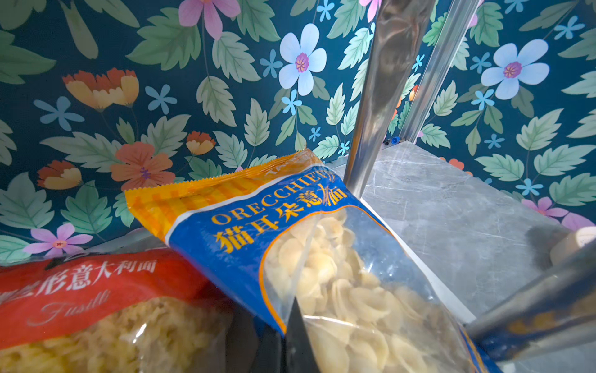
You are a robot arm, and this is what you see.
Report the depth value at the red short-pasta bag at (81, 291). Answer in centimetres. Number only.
11.1
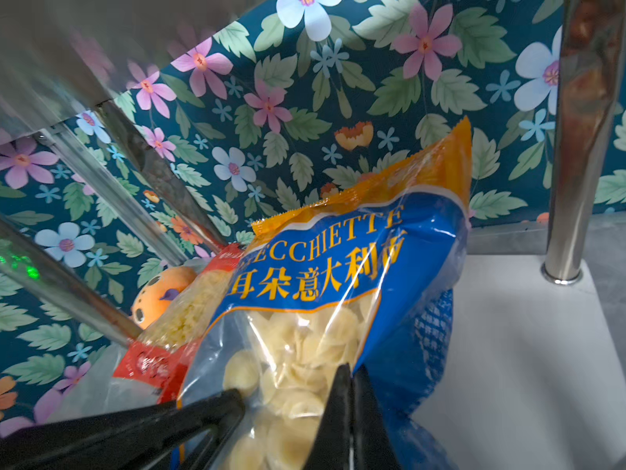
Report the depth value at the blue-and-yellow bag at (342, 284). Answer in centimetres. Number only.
11.7
